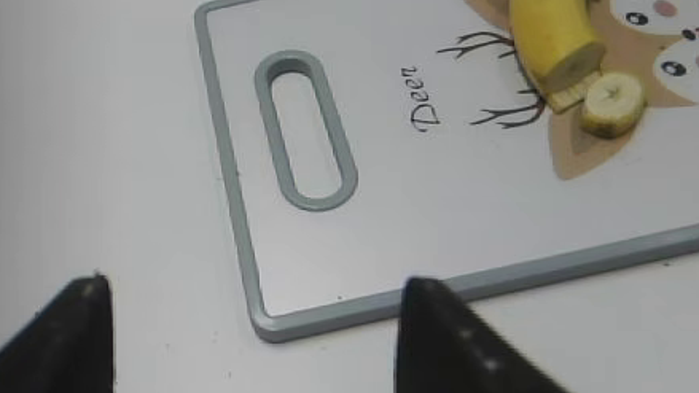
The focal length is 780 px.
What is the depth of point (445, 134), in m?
0.392
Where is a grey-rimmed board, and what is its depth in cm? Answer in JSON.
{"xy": [454, 193], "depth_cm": 37.0}
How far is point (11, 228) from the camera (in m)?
0.396
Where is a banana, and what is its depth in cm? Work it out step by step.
Position in the image: (613, 101)
Edge pixels: (607, 136), (620, 72)
Apparent span = √((620 - 607)² + (136 - 72)²) = 65 px
Actual span ≈ 3.3 cm
Depth = focal length · actual span / apparent span = 780 · 3.3 / 65 = 39.6 cm
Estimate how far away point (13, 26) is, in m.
0.491
